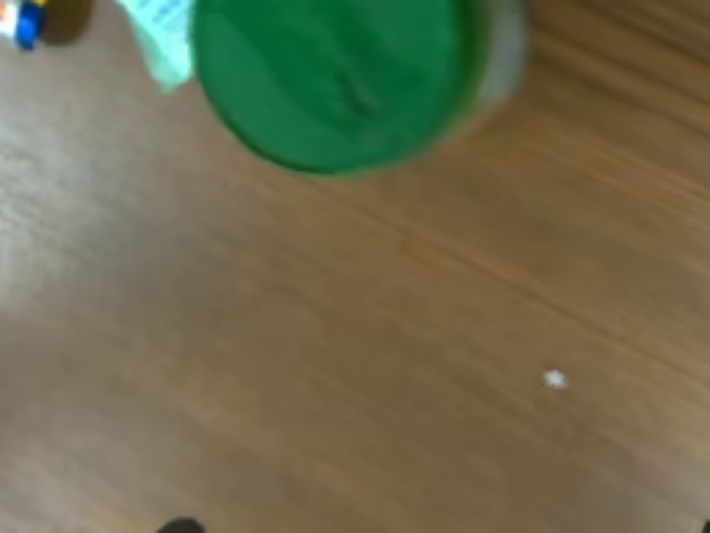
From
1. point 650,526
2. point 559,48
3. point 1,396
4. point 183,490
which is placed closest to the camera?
point 559,48

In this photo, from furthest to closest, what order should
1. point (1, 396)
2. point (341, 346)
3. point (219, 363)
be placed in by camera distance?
point (1, 396) → point (219, 363) → point (341, 346)

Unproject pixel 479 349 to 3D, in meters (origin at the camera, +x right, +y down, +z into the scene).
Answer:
(0.042, 0.028, 0.298)

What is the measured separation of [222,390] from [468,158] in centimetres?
13.1

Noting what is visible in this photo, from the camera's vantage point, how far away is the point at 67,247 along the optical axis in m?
0.353

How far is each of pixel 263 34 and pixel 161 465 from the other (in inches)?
8.22

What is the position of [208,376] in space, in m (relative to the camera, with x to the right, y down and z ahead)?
(-0.054, 0.041, 0.343)

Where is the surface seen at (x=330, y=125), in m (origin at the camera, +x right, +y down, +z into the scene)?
(-0.005, -0.033, 0.209)

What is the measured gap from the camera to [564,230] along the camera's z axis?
27.7 cm

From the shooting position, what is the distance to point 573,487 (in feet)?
0.975

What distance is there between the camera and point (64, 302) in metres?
0.361

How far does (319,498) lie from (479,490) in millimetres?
63

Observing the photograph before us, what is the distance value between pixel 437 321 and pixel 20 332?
0.177 meters

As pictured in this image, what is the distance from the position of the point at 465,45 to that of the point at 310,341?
15.1cm

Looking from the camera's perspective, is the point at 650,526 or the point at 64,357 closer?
the point at 650,526

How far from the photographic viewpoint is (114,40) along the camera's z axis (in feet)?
1.060

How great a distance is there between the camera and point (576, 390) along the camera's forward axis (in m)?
0.289

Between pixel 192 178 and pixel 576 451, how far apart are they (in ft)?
0.536

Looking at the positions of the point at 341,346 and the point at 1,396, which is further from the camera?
the point at 1,396

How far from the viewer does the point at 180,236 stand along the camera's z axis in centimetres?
33.2

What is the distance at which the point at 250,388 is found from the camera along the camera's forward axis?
337 millimetres

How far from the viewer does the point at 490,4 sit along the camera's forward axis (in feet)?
0.725

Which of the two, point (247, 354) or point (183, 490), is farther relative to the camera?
point (183, 490)
